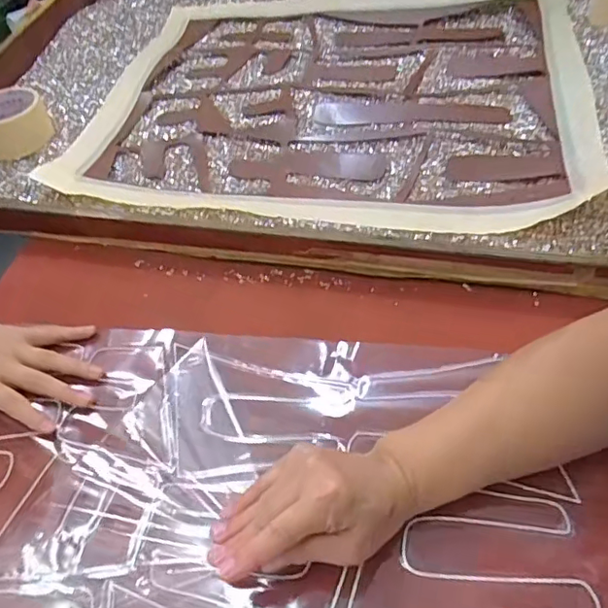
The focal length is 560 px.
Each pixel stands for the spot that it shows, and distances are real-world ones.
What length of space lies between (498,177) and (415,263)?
159 mm

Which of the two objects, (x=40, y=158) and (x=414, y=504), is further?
(x=40, y=158)

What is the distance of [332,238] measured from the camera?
1.733ft

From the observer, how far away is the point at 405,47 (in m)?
0.77

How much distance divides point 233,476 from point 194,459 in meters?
0.04

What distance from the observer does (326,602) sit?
1.247 feet

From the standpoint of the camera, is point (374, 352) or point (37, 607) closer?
point (37, 607)

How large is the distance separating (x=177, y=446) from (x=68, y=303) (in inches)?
8.78

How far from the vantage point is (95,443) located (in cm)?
45.7

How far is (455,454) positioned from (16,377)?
36.6 centimetres

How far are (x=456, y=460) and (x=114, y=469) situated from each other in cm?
25.6

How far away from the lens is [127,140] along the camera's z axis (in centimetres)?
69.6

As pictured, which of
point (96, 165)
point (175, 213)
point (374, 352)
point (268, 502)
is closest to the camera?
point (268, 502)

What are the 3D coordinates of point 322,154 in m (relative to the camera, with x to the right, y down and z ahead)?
(0.021, -0.170, 0.633)

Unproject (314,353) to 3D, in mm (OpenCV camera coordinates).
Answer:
(9, 43, 504)

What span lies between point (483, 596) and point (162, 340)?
0.32 m

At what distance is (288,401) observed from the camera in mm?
478

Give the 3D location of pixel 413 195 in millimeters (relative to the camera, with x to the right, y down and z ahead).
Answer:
(117, -117, 604)

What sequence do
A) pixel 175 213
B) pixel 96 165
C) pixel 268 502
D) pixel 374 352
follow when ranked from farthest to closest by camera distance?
pixel 96 165 → pixel 175 213 → pixel 374 352 → pixel 268 502

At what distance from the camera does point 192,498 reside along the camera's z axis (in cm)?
42.6

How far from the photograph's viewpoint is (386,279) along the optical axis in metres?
0.54

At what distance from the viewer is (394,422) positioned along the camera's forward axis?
0.46m

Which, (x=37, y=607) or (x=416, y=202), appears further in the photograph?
(x=416, y=202)
